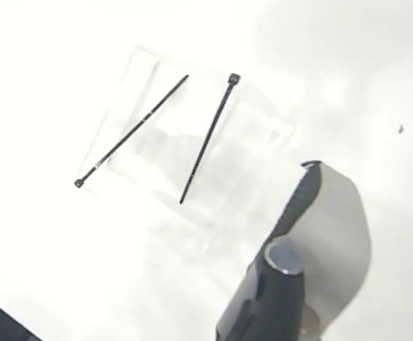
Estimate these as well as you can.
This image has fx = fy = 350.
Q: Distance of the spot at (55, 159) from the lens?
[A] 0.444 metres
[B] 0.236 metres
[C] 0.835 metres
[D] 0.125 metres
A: B
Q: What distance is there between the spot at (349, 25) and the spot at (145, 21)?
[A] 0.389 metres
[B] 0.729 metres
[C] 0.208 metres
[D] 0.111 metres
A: D
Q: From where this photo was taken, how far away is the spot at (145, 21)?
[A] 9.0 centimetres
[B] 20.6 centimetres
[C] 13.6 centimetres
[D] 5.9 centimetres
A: B
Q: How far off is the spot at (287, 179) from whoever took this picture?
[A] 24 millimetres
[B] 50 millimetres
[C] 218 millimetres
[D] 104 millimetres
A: C
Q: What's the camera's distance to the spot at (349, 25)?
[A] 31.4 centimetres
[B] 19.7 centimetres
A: B
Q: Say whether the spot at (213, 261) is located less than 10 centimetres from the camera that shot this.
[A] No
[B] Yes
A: A
